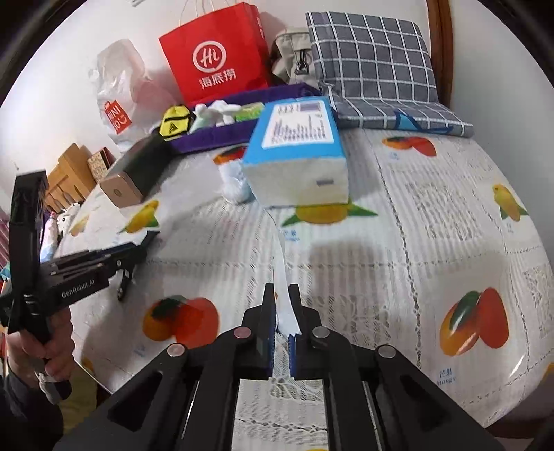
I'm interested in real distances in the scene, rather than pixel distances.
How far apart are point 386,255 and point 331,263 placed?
0.046 m

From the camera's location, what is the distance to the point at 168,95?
42.7cm

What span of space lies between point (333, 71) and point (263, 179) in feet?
1.033

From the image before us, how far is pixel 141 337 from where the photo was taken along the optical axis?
14.9 cm

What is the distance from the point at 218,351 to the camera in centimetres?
5.9

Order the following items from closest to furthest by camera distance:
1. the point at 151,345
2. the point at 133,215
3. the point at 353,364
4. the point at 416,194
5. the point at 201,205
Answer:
the point at 353,364 → the point at 151,345 → the point at 416,194 → the point at 201,205 → the point at 133,215

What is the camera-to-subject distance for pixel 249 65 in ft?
1.203

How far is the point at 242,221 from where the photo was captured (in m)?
0.207

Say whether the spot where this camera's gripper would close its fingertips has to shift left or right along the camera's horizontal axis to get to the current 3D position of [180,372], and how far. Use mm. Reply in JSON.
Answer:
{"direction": "left", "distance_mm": 32}

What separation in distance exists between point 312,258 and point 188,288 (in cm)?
11.0

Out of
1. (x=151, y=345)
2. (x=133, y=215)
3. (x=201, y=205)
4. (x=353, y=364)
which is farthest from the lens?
(x=133, y=215)

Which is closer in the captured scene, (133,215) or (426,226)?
(426,226)

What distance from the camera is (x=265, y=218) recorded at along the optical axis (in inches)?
8.03

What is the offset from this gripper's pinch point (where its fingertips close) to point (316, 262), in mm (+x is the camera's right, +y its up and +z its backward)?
(26, 16, -35)

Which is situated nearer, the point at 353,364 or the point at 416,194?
the point at 353,364

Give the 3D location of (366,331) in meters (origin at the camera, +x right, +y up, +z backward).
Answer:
(0.057, -0.064, -0.124)

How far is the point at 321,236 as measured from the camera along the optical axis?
7.02 inches

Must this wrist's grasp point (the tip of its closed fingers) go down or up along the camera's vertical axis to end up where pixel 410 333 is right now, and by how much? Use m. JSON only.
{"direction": "down", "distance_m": 0.030}

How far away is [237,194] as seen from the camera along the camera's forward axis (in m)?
0.216

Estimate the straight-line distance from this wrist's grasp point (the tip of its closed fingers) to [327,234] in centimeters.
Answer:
7.2

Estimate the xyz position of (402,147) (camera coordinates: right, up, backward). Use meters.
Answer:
(0.162, 0.119, -0.236)

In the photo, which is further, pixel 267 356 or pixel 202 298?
pixel 202 298

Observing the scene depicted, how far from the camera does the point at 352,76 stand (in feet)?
1.021

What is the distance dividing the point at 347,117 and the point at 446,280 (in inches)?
9.82

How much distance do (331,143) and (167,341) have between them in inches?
8.56

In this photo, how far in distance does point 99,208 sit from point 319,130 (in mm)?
443

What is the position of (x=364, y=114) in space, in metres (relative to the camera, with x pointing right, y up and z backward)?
(0.123, 0.179, -0.262)
